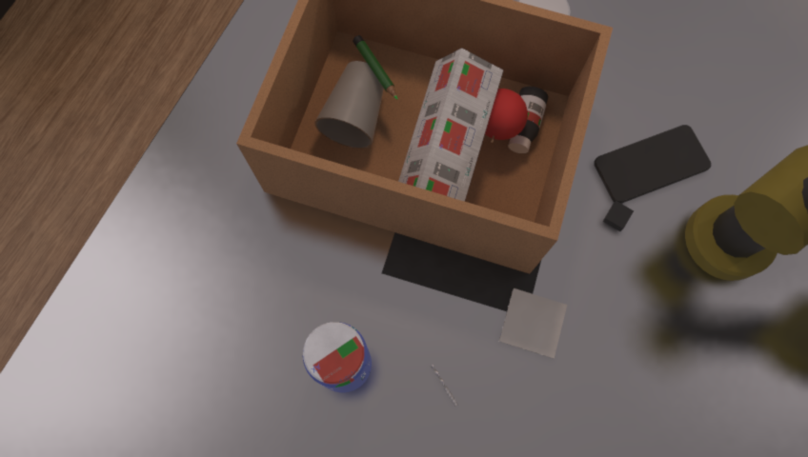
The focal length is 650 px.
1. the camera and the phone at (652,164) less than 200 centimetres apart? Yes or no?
yes
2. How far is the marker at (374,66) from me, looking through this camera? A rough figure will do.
91 centimetres
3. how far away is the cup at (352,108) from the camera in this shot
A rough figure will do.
90 centimetres
